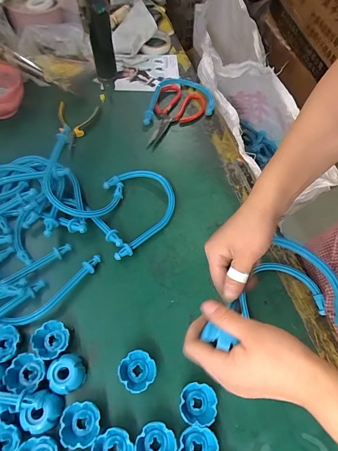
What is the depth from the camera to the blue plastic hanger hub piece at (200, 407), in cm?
38.4
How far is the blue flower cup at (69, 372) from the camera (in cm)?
38.6
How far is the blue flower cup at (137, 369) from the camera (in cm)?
39.8
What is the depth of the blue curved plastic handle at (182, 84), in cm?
65.8
